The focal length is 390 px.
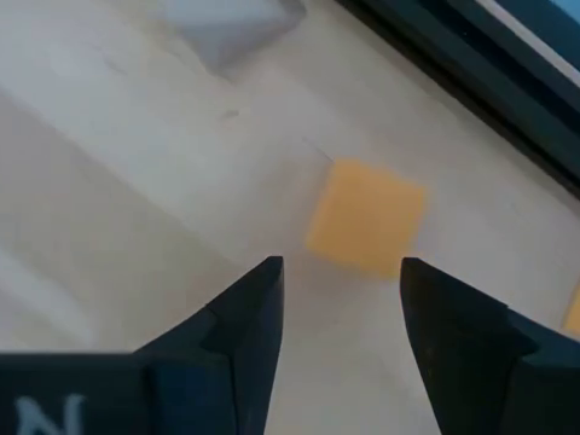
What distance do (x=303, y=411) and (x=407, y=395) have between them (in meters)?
0.040

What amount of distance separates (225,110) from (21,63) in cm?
7.5

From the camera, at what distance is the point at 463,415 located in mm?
72

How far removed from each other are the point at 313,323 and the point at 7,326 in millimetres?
113

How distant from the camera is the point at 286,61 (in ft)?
0.468

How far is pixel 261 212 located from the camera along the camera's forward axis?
5.70 inches

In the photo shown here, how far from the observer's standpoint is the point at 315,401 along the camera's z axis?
14.7cm

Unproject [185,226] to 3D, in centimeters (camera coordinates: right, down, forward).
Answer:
(-3.8, 0.3, 14.5)

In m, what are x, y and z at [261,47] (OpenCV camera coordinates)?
(-0.010, -0.062, 0.142)

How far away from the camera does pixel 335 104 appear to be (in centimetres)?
14.3

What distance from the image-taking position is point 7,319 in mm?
145

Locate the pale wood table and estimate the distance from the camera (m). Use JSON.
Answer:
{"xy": [62, 181], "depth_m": 0.144}

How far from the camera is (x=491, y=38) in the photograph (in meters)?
0.126

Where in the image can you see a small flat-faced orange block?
[365,218]

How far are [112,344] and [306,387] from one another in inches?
2.91

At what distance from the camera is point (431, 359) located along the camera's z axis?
8.4 cm
